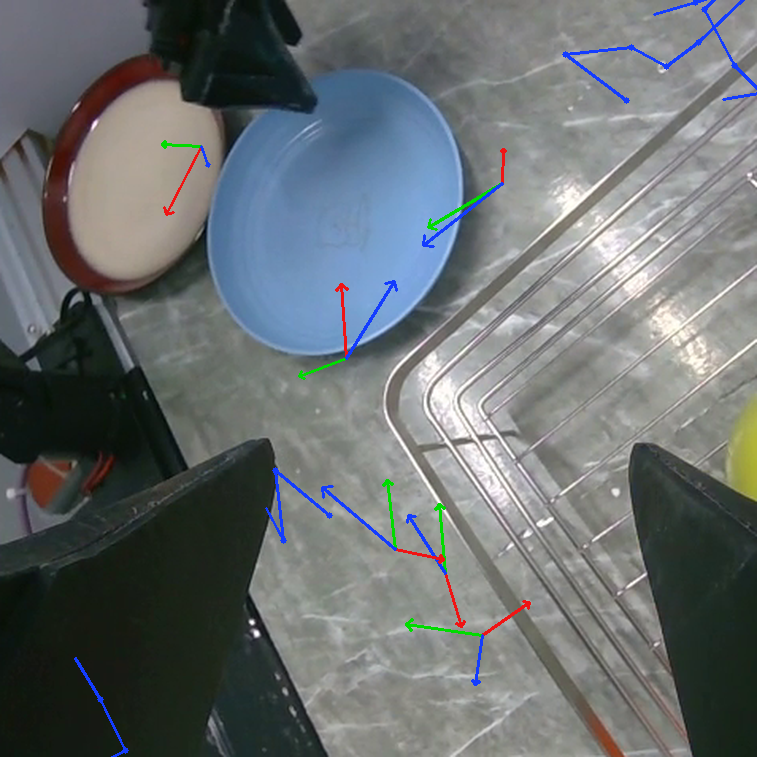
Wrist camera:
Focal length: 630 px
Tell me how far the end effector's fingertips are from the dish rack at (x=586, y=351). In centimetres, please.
Around 23.9 centimeters, I'd say.

